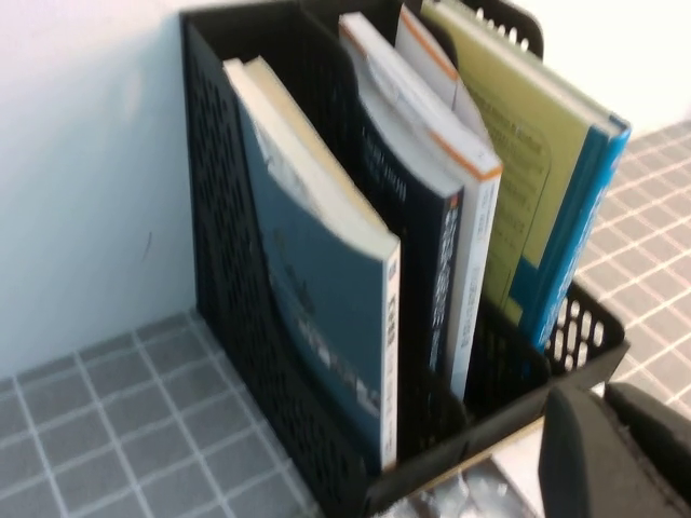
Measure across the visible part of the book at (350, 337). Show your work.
Physical size ≈ 22.4 cm
Edge pixels: (303, 114), (378, 469)
Apparent size = √((378 − 303)² + (469 − 114)²) = 363 px
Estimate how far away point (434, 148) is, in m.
0.374
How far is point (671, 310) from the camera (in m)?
0.689
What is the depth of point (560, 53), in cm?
72.7
